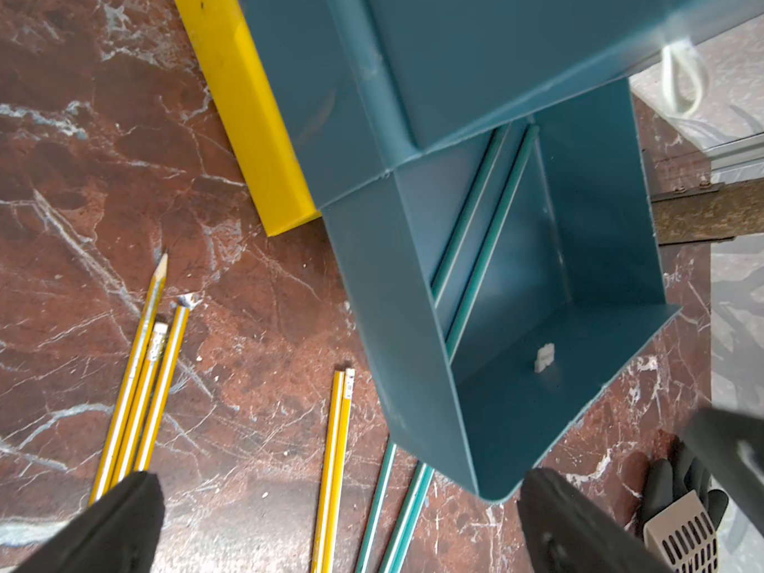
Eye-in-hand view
Side offset from my fingertips to the marble at column 20, row 154? Measure in mm. A rough figure will do. Spell it out.
Answer: One hundred sixty-three millimetres to the left
depth of the marble at column 20, row 154
Measure in mm. A rough figure will do. Spell it out.
Answer: One hundred ninety-one millimetres
Please report the up or down distance, in the wrist camera image, between the gripper's pointing line and the marble at column 20, row 154. Measure in mm. A rough figure will do. Spell it out.
Answer: Fifty-four millimetres up
